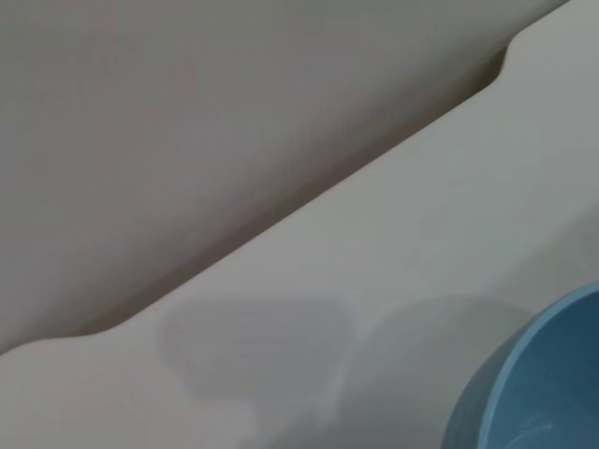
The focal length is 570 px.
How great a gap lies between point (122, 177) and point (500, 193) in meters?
0.24

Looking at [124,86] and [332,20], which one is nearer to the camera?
[124,86]

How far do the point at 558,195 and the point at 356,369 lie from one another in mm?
178

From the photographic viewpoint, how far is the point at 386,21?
13.55 inches

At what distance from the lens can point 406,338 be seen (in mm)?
325

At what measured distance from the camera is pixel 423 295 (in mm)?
339

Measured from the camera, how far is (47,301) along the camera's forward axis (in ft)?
1.07

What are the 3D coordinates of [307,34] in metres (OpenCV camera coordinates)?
(0.008, -0.103, 0.306)

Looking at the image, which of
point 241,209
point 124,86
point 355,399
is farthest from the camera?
point 241,209

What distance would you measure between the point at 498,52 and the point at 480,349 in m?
0.26

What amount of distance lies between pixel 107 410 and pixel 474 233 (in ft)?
0.79

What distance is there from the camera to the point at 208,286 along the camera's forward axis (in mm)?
348

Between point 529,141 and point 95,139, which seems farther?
point 529,141

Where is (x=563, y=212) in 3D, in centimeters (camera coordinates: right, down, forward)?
(17.2, -0.9, 36.5)

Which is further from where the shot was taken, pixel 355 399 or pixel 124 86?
pixel 355 399

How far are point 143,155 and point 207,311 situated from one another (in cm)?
10.2

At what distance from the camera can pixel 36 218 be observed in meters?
0.28

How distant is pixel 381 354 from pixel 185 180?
0.15 meters

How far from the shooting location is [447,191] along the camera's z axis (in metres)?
0.38

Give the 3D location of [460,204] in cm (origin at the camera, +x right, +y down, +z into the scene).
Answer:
(10.9, -1.5, 37.2)

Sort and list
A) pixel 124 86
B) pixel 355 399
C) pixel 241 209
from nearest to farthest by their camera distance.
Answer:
pixel 124 86, pixel 355 399, pixel 241 209

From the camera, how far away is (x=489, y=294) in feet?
1.11

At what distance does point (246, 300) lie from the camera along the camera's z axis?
1.121ft
